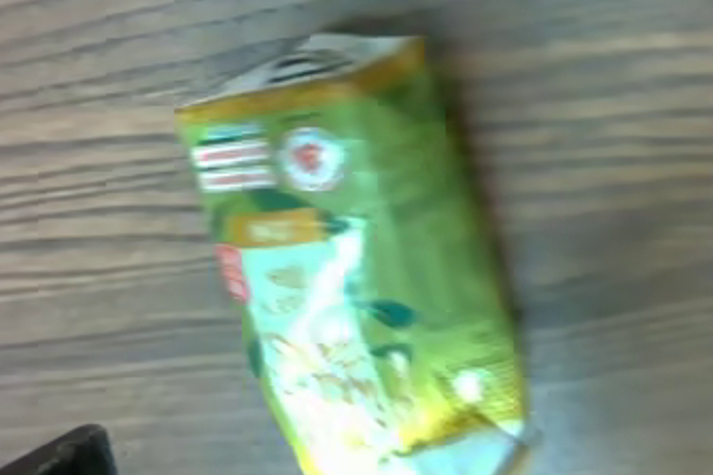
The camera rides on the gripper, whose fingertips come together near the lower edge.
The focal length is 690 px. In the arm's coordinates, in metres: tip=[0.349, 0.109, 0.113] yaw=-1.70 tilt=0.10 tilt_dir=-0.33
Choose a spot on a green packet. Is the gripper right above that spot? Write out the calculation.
Green packet: pixel (357, 266)
Where the gripper would land: (434, 251)
Gap right in the picture: about -0.018 m
Gap up in the picture: about 0.000 m
Picture right, in the arm's axes = (cos(yaw), sin(yaw)) = (cos(-1.70), sin(-1.70)) = (-0.129, -0.992)
Picture up, in the arm's axes = (-sin(yaw), cos(yaw)) = (0.992, -0.129)
Move = gap right * picture right + gap up * picture up = -0.018 * (-0.129, -0.992) + 0.000 * (0.992, -0.129) = (0.002, 0.018) m
Goal = tip + move = (0.349, 0.109) + (0.002, 0.018) = (0.351, 0.127) m
Length of the move = sqrt(0.002^2 + 0.018^2) = 0.018 m
Lined up (within 0.02 m)? 0.018 < 0.02, so yes
